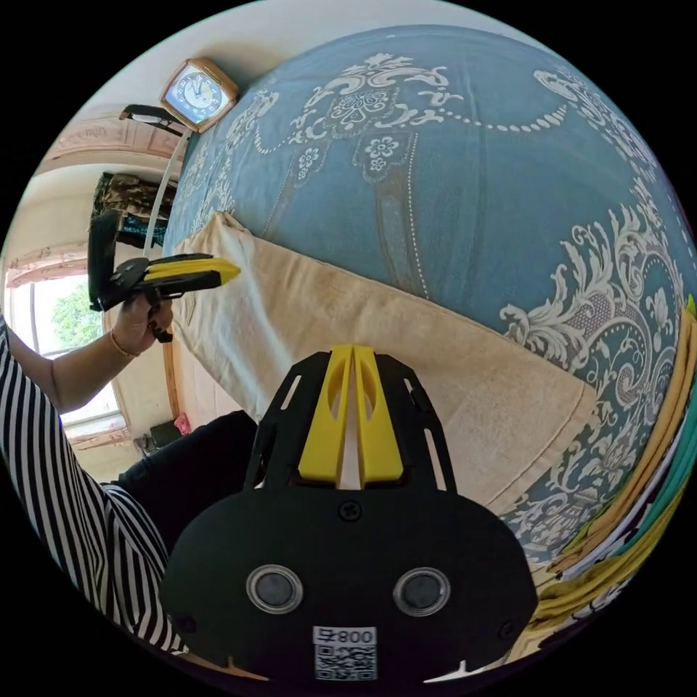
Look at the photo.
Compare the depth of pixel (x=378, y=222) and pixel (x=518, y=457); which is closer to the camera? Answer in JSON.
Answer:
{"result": "pixel (x=518, y=457)"}
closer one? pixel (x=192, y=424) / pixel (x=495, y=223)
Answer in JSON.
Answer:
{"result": "pixel (x=495, y=223)"}
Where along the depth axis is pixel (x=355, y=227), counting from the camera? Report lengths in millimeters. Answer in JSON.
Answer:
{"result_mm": 195}
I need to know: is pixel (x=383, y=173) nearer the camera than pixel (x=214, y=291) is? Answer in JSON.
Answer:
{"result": true}
